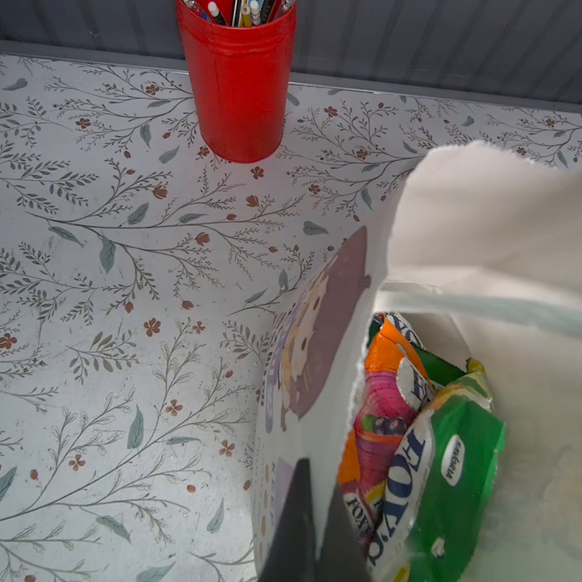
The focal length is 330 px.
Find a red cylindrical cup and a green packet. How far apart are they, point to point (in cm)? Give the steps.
Red cylindrical cup: pixel (239, 61), depth ≈ 29.6 cm
Green packet: pixel (443, 469), depth ≈ 19.4 cm
Offset in the image plane ≈ 32.7 cm
Depth offset = 29.6 - 19.4 = 10.2 cm
Straight-line distance = √(offset in the image plane² + depth offset²) = √(32.7² + 10.2²) = 34.3 cm
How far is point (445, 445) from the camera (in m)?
0.196
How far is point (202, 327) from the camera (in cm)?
34.2
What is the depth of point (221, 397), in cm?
32.4
